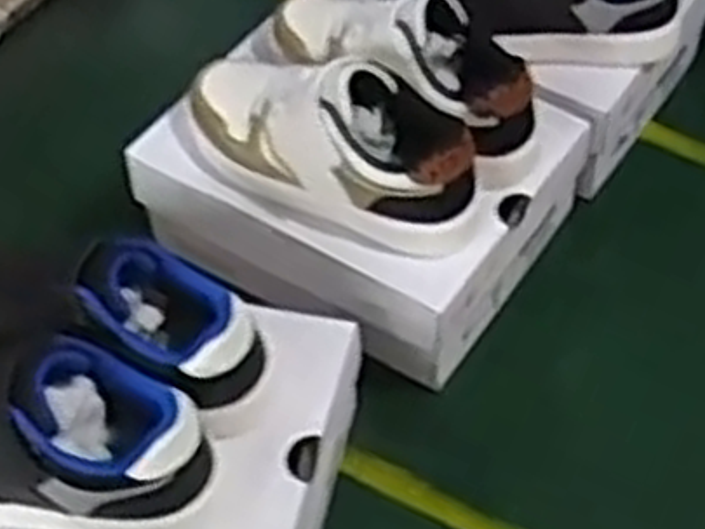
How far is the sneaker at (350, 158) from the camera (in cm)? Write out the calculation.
Edges: (193, 79), (476, 198)
Real size across the view ≈ 18.5 cm
Size in pixels = √((476 − 193)² + (198 − 79)²) = 307 px
Focal length ≈ 1280 px
Distance from the camera = focal length × real size / size in pixels = 1280 × 18.5 / 307 = 77.1 cm
